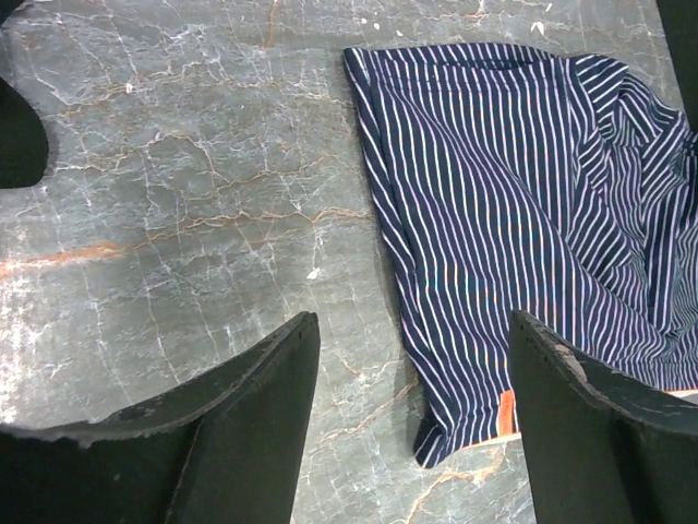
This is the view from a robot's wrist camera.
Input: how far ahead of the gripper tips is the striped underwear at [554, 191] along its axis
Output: About 14.5 cm.
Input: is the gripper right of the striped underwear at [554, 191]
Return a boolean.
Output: False
